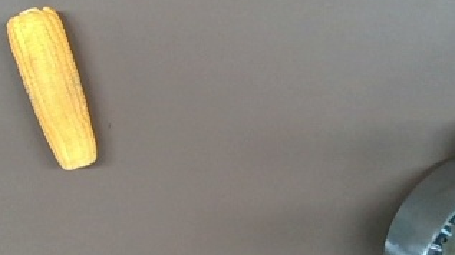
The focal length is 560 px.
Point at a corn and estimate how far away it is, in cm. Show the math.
Position in the image: (52, 90)
Edges: (28, 9), (81, 168)
Apparent span = √((81 - 28)² + (168 - 9)²) = 168 px
Actual span ≈ 15.5 cm
Depth = focal length × actual span / apparent span = 560 × 15.5 / 168 = 51.7 cm
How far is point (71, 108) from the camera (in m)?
0.515
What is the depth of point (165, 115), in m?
0.557
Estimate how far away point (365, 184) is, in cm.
57.5
